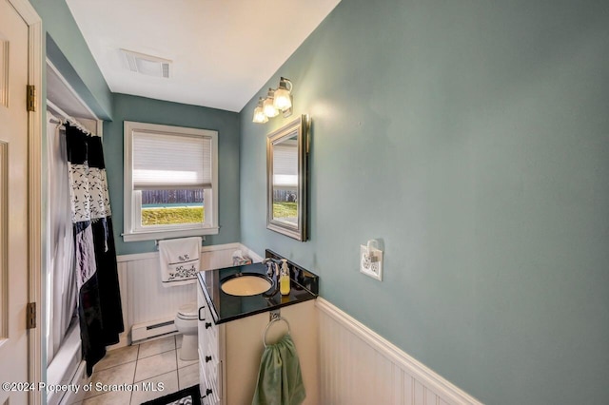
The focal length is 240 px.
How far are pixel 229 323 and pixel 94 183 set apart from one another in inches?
65.0

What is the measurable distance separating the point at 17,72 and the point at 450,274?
63.0 inches

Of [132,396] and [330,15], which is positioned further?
[132,396]

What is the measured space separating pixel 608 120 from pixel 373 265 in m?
0.77

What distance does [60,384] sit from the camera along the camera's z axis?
4.86 feet

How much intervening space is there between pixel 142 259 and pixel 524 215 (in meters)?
2.87

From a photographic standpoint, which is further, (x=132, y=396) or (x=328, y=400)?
(x=132, y=396)

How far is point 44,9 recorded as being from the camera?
98 cm

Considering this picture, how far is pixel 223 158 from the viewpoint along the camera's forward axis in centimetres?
276

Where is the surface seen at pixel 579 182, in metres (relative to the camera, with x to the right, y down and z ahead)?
(0.60, -0.04, 0.53)

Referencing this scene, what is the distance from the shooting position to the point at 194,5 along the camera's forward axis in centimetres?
124

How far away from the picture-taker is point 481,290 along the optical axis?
27.6 inches

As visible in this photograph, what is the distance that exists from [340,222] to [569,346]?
849 mm

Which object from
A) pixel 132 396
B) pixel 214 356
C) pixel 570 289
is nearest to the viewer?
pixel 570 289

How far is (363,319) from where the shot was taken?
111cm

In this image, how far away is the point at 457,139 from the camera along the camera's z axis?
75cm

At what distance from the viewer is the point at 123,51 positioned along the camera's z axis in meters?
1.61

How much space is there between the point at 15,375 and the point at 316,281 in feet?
3.98

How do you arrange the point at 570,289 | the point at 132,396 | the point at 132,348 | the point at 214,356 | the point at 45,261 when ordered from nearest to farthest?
the point at 570,289
the point at 45,261
the point at 214,356
the point at 132,396
the point at 132,348

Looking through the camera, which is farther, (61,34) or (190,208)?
(190,208)

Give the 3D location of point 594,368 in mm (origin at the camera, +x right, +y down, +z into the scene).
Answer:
(615, 353, 519)

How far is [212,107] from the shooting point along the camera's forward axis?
268 cm

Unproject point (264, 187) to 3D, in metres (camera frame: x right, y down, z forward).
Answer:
(-0.35, -0.13, 2.13)
